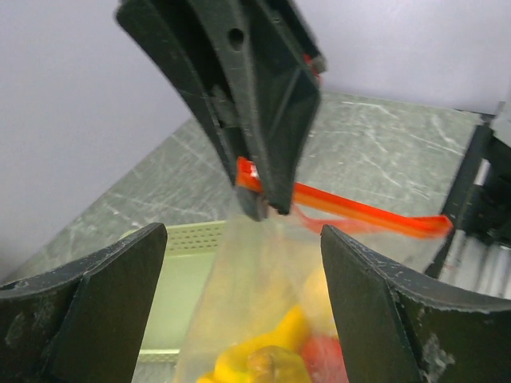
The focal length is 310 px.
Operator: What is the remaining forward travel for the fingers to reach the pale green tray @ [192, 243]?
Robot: 8.6 in ahead.
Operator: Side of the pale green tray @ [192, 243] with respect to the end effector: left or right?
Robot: Confirmed: left.
